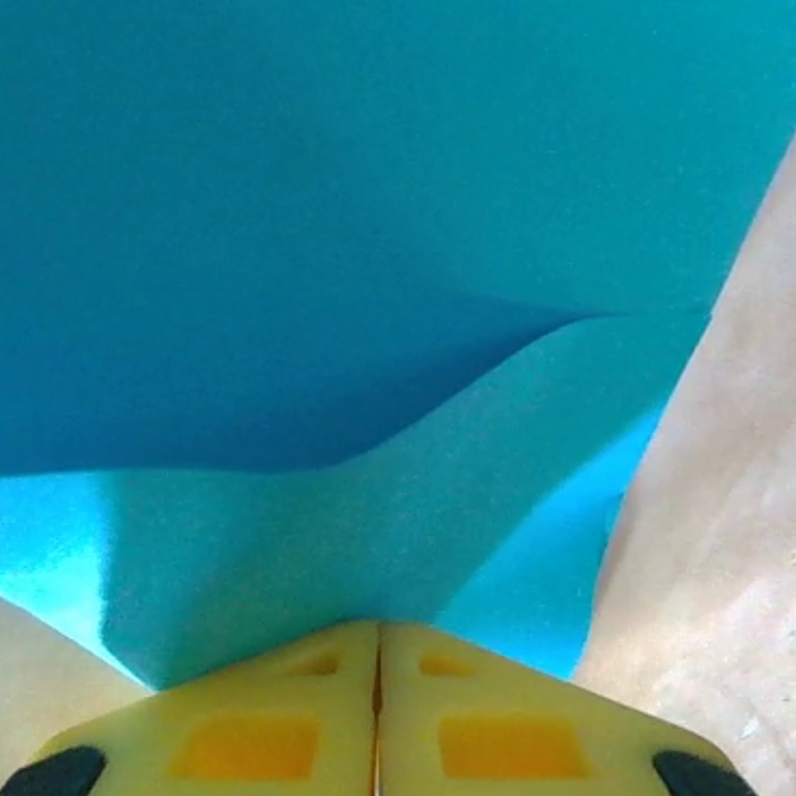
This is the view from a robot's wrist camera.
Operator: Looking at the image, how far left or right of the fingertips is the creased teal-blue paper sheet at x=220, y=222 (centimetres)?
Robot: Left 1.1 centimetres.
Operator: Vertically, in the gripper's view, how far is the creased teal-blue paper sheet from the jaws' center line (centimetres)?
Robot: Up 5.4 centimetres.
